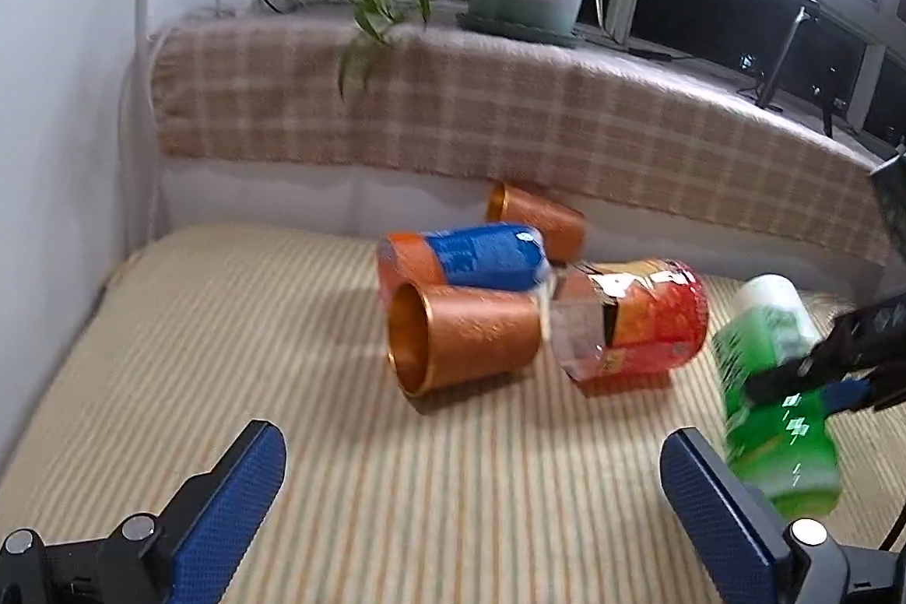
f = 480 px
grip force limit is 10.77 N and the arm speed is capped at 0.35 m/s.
Query: Would you mind estimating how wide the copper cup located at (458, 338) is? A rough figure will do. Use a full sentence.
Result: Measured across, the copper cup located at (458, 338) comes to 6 cm.
Query: Hey, which is nearer the camera, the copper cup located at (458, 338) or the plaid-covered ledge located at (505, 108)? Use a full sentence.
Result: Weighing the copper cup located at (458, 338) against the plaid-covered ledge located at (505, 108) for camera distance, the nearer is the copper cup.
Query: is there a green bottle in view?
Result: yes, there's a green bottle on the right.
Query: Along whichever side is longest, how long is the copper cup located at (458, 338)? A rough figure will do. Use a full sentence.
Result: From one end to the other, the copper cup located at (458, 338) is roughly 10 cm.
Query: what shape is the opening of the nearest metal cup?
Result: its opening is round.
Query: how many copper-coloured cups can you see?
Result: two cups
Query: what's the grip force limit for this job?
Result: the grip force limit is 10.77 N.
